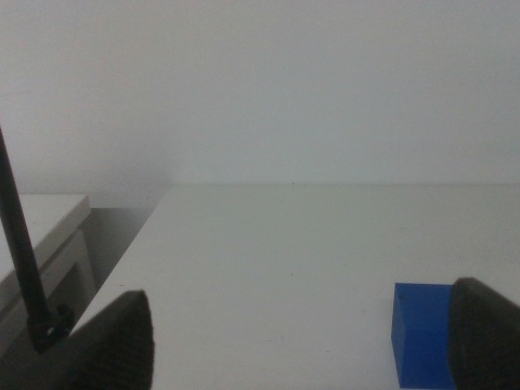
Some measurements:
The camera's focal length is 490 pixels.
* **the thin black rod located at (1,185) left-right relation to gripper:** Left
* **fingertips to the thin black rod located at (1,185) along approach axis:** 0.314 m
